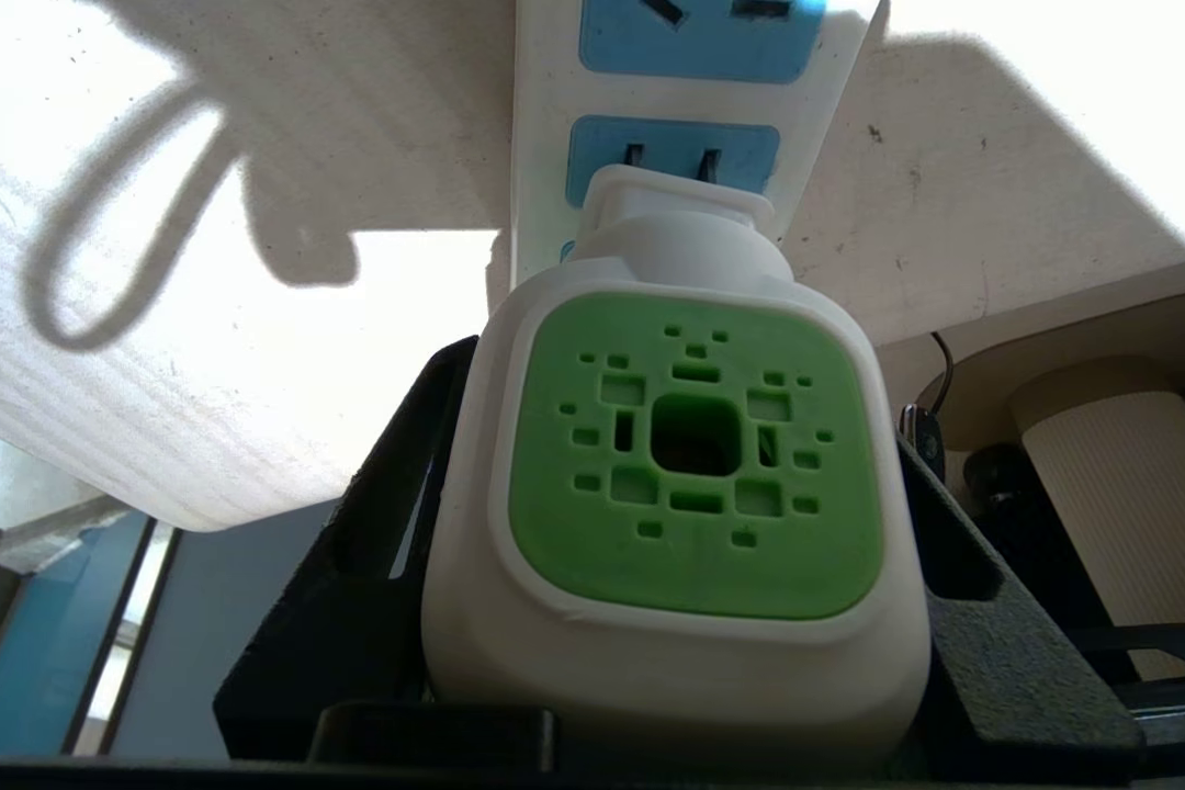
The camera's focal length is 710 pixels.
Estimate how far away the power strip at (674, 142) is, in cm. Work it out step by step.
Actual size: about 6.1 cm
Opposite edges: (511, 142), (822, 142)
Size in the image = 822 - 511 = 311 px
Depth = focal length * actual size / size in the image = 710 * 6.1 / 311 = 13.9 cm
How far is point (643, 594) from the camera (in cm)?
7.1
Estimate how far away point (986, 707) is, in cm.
7.2
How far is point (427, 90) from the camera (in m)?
0.165
